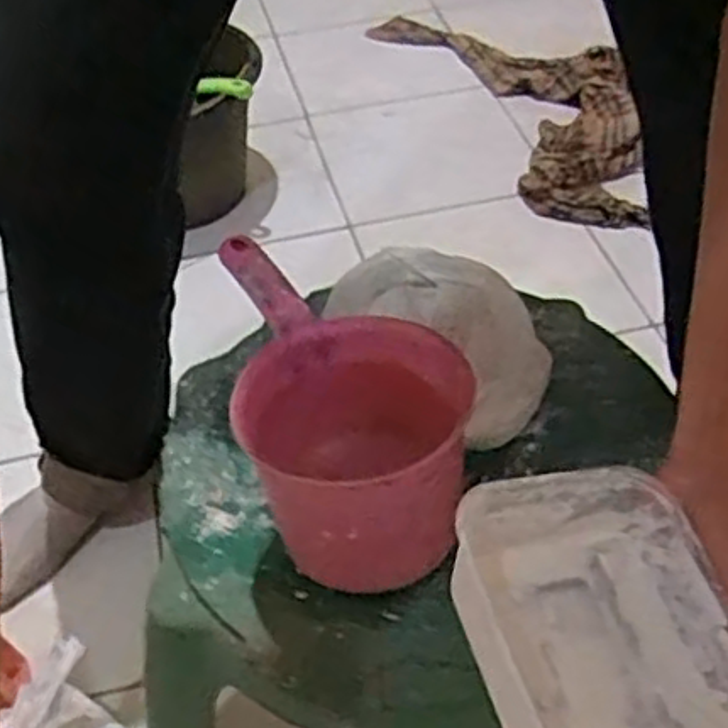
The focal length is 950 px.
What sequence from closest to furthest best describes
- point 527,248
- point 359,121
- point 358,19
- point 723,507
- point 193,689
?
point 723,507 < point 193,689 < point 527,248 < point 359,121 < point 358,19

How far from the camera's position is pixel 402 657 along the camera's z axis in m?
0.568

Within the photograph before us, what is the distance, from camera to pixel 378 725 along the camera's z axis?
21.63 inches

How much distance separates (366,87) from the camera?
160.0 centimetres

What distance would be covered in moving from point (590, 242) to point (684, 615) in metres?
0.894

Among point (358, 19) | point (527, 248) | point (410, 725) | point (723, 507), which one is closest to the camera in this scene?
point (723, 507)

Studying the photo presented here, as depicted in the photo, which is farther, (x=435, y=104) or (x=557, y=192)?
(x=435, y=104)

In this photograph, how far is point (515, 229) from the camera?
1303 millimetres

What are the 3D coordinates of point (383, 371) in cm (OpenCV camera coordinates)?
(1.3, 0.5, 65.1)

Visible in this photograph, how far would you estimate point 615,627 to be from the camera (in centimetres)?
43.6

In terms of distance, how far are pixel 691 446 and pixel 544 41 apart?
58.58 inches

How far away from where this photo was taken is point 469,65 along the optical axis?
62.45 inches

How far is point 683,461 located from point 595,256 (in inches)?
33.10

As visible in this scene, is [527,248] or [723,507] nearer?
[723,507]

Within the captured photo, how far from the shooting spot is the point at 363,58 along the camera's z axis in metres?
1.634

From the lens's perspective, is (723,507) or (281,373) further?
(281,373)

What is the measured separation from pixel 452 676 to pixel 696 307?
26.2 centimetres

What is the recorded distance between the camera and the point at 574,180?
1.304 m

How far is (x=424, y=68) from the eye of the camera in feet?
5.271

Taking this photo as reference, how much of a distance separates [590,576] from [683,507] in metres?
0.055

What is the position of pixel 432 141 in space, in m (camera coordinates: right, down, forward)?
(0.107, -0.347, 1.492)

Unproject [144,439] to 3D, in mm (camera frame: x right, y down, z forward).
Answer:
(-204, 70, 884)

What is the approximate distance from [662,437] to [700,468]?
9.70 inches
